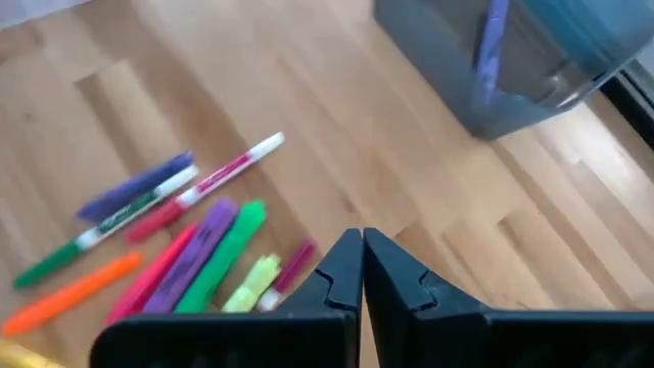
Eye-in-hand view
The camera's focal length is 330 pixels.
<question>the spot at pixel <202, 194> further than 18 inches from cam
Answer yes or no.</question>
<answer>no</answer>
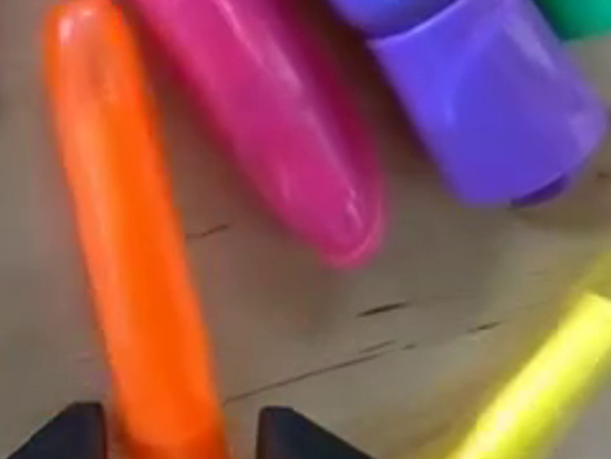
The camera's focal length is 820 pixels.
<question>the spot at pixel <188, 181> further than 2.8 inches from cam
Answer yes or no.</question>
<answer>yes</answer>
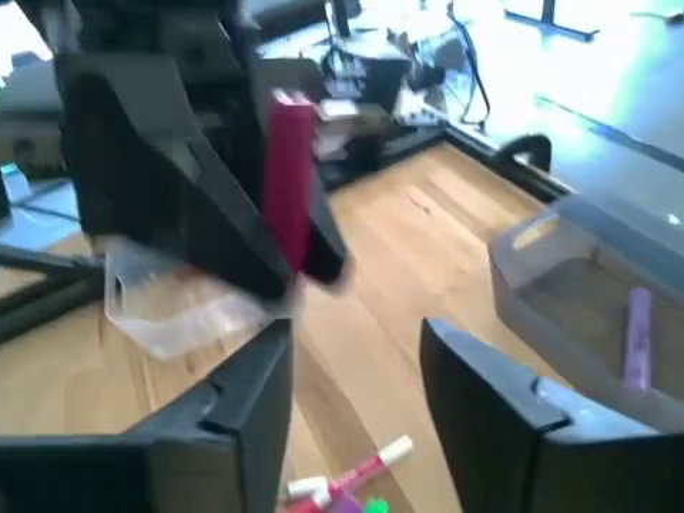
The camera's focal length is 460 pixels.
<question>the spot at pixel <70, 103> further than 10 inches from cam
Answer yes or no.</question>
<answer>no</answer>
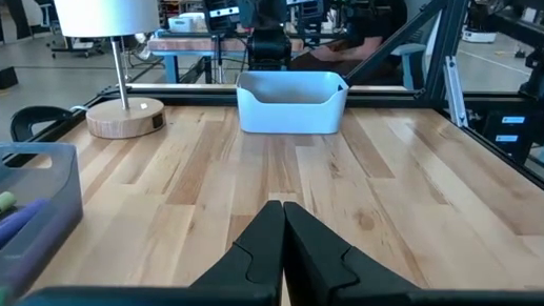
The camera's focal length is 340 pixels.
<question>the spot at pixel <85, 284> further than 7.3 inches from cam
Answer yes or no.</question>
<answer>yes</answer>
